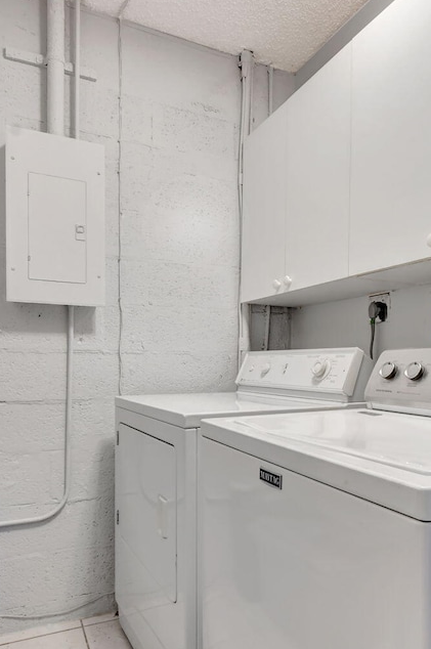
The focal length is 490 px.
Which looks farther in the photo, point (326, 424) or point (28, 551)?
point (28, 551)

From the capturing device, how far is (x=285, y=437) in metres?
0.96

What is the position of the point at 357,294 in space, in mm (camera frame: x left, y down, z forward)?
(-594, -127, 2042)

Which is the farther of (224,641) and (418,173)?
(418,173)

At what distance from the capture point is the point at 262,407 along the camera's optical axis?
1591 mm

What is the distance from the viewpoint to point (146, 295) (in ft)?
7.34

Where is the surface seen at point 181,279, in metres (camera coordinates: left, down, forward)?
(0.16, -0.21, 2.31)

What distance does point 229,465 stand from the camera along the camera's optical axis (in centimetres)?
108

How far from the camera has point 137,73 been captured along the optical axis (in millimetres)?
2235

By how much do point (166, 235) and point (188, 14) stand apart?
0.96 meters

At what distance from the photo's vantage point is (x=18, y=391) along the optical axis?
1.99m

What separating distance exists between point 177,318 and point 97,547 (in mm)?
1033

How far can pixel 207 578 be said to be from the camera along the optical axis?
3.92 ft

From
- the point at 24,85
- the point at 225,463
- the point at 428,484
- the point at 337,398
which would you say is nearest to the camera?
the point at 428,484

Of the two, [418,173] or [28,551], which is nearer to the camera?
[418,173]

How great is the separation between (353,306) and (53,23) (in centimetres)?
172

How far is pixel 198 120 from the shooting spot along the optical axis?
2.36m

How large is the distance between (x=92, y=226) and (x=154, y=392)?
0.77 meters

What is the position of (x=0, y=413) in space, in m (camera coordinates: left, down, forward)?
(0.84, 0.35, 1.96)

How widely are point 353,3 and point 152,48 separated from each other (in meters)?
0.91

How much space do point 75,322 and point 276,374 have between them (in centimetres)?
87

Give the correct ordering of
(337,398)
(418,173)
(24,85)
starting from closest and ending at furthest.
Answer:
(418,173)
(337,398)
(24,85)

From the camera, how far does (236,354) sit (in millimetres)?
2423
